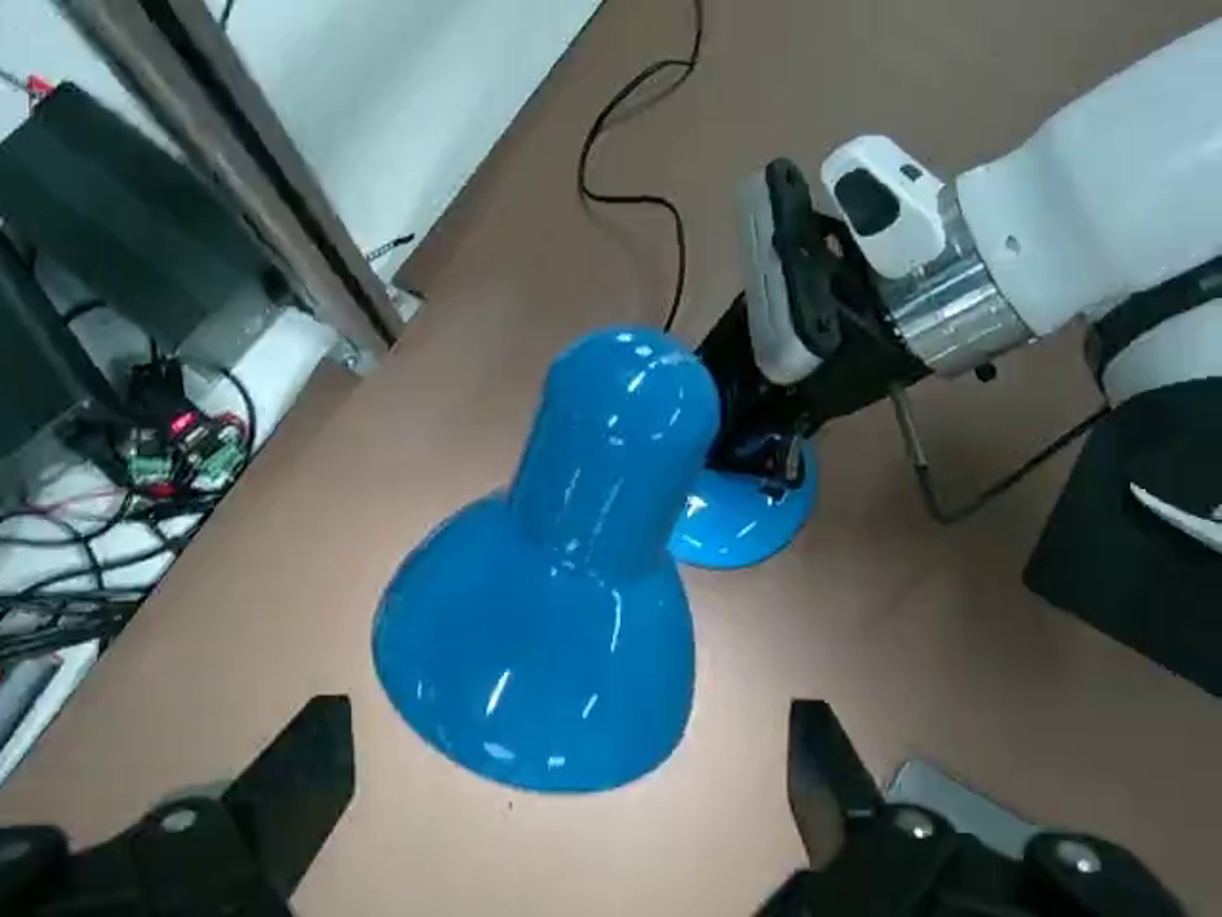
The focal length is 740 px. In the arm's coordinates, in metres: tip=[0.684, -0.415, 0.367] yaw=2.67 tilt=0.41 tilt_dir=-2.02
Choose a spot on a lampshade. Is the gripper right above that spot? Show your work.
Lampshade: pixel (564, 612)
Going straight down, the gripper lands at: (590, 704)
Offset right in the image ≈ -0.008 m
Offset up in the image ≈ 0.025 m
Image right, in the arm's axes = (cos(yaw), sin(yaw)) = (cos(2.67), sin(2.67)) = (-0.891, 0.454)
Image up, in the arm's axes = (-sin(yaw), cos(yaw)) = (-0.454, -0.891)
Move = offset right · image right + offset up · image up = -0.008 · (-0.891, 0.454) + 0.025 · (-0.454, -0.891) = (-0.004, -0.026) m
New position = tip + move = (0.684, -0.415) + (-0.004, -0.026) = (0.680, -0.441) m
Length of the move = √((-0.004)² + (-0.026)²) = 0.026 m
Lined up (within 0.02 m)? 0.026 ≥ 0.02, so no
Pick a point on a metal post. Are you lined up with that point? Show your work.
Metal post: pixel (251, 172)
Going straight down, the gripper lands at: (590, 704)
Offset right in the image ≈ -0.178 m
Offset up in the image ≈ 0.247 m
Image right, in the arm's axes = (cos(yaw), sin(yaw)) = (cos(2.67), sin(2.67)) = (-0.891, 0.454)
Image up, in the arm's axes = (-sin(yaw), cos(yaw)) = (-0.454, -0.891)
Move = offset right · image right + offset up · image up = -0.178 · (-0.891, 0.454) + 0.247 · (-0.454, -0.891) = (0.046, -0.301) m
New position = tip + move = (0.684, -0.415) + (0.046, -0.301) = (0.730, -0.716) m
Length of the move = √(0.046² + (-0.301)²) = 0.304 m
Lined up (within 0.02 m)? 0.304 ≥ 0.02, so no
